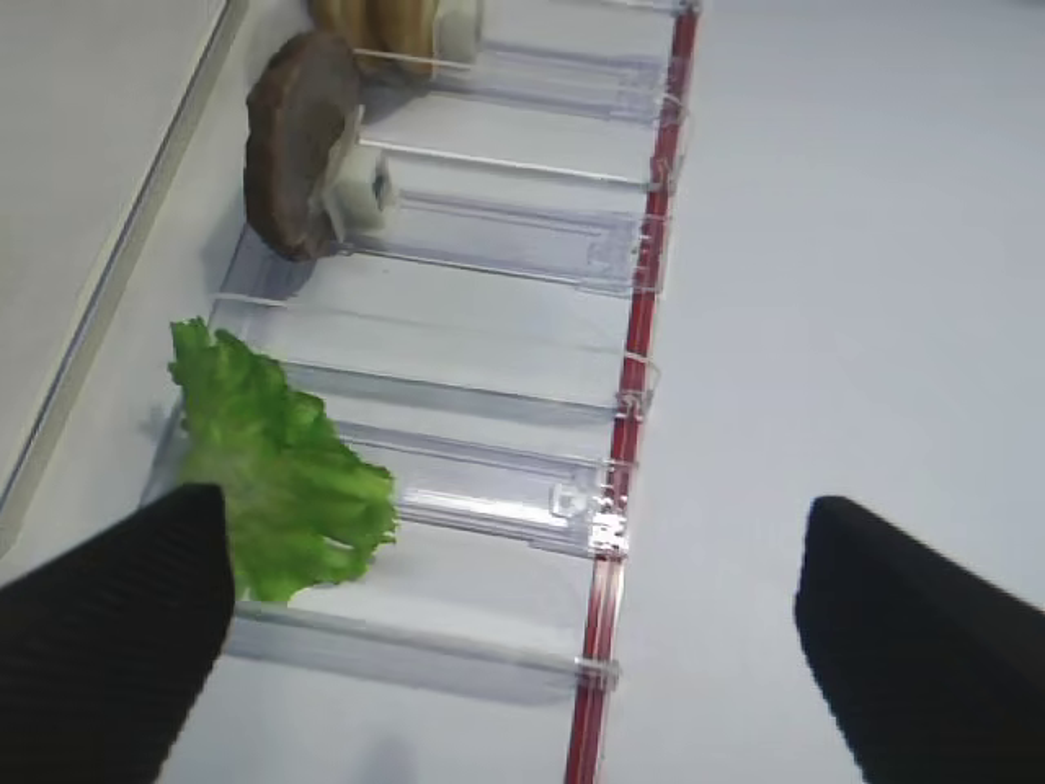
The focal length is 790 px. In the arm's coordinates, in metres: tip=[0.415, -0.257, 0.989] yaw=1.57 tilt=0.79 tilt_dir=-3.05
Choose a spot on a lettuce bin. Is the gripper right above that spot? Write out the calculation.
Lettuce bin: pixel (492, 492)
Where the gripper would land: (567, 639)
Error right in the image ~ -0.029 m
Error up in the image ~ 0.056 m
Image right, in the arm's axes = (cos(yaw), sin(yaw)) = (cos(1.57), sin(1.57)) = (0.001, 1.000)
Image up, in the arm's axes = (-sin(yaw), cos(yaw)) = (-1.000, 0.001)
Move = error right * image right + error up * image up = -0.029 * (0.001, 1.000) + 0.056 * (-1.000, 0.001) = (-0.056, -0.029) m
Target = tip + move = (0.415, -0.257) + (-0.056, -0.029) = (0.359, -0.286) m
Distance to move = sqrt((-0.056)**2 + (-0.029)**2) = 0.063 m
Lined up (within 0.02 m)? 0.063 >= 0.02, so no
